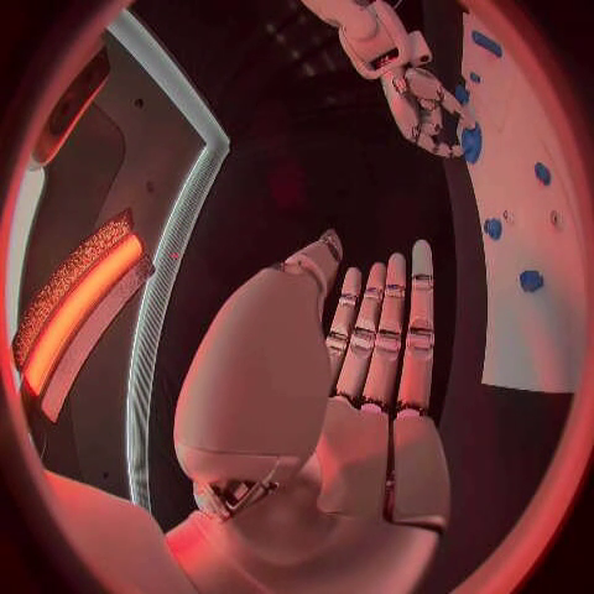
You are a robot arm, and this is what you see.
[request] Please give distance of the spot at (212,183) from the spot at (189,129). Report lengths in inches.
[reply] about 25.7 inches
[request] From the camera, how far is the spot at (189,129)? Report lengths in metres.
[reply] about 1.203 metres
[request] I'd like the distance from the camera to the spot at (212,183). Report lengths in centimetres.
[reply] about 134.4 centimetres
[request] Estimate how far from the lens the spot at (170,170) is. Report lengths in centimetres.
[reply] about 107.0 centimetres
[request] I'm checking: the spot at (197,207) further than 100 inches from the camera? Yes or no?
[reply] no
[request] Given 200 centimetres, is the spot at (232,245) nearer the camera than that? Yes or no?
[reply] yes
